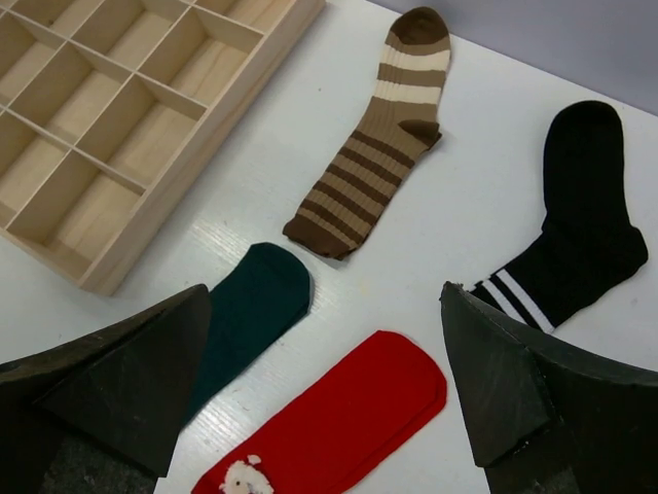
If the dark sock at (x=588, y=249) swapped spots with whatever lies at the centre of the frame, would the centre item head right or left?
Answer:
right
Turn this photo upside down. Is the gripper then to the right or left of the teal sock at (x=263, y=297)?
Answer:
left
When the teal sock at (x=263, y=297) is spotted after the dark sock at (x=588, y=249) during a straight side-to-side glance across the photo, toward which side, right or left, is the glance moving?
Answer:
left
